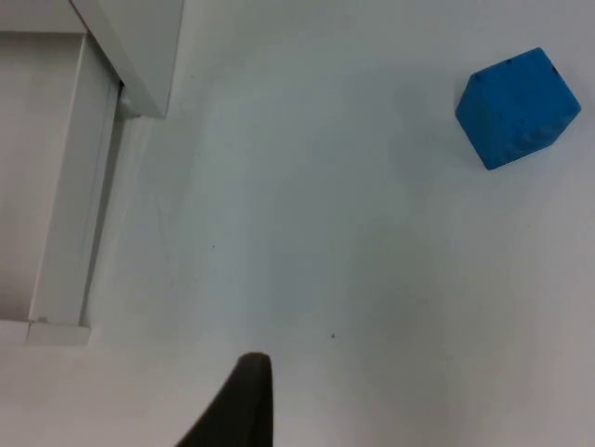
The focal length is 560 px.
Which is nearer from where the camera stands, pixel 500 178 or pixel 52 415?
pixel 52 415

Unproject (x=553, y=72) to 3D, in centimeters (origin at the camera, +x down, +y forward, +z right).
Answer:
(-10.4, 35.6, 16.0)

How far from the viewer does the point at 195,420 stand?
0.350 metres

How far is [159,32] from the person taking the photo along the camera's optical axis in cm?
39.8

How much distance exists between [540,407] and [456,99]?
215 millimetres

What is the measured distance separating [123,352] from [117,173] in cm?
12.8

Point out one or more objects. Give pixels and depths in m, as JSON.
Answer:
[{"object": "white counter", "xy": [325, 234], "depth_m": 0.383}]

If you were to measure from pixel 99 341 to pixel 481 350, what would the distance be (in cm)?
24.2

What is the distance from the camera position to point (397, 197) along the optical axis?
0.388 metres

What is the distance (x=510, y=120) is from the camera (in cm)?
34.7

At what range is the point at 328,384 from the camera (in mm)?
352

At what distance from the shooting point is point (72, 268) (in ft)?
1.160

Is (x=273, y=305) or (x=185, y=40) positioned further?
(x=185, y=40)

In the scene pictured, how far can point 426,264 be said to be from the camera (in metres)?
0.372

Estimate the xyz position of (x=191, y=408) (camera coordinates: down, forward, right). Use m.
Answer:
(0.104, 0.353, -0.065)

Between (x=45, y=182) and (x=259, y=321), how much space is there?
0.187m

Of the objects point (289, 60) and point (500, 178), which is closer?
point (500, 178)

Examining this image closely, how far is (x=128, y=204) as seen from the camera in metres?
0.400
